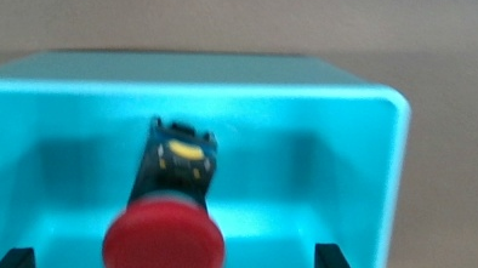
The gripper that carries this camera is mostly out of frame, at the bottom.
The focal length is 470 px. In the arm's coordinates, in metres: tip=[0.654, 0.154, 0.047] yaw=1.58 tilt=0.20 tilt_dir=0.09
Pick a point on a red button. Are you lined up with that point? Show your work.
Red button: pixel (165, 245)
Where the gripper would land: (178, 256)
Error right in the picture ≈ -0.002 m
Error up in the picture ≈ 0.018 m
Picture right, in the arm's axes = (cos(yaw), sin(yaw)) = (cos(1.58), sin(1.58)) = (-0.009, 1.000)
Picture up, in the arm's axes = (-sin(yaw), cos(yaw)) = (-1.000, -0.009)
Move = error right × picture right + error up × picture up = -0.002 × (-0.009, 1.000) + 0.018 × (-1.000, -0.009) = (-0.018, -0.002) m
Goal = tip + move = (0.654, 0.154) + (-0.018, -0.002) = (0.636, 0.152) m
Length of the move = √((-0.018)² + (-0.002)²) = 0.018 m
Lined up (within 0.02 m)? 0.018 < 0.02, so yes
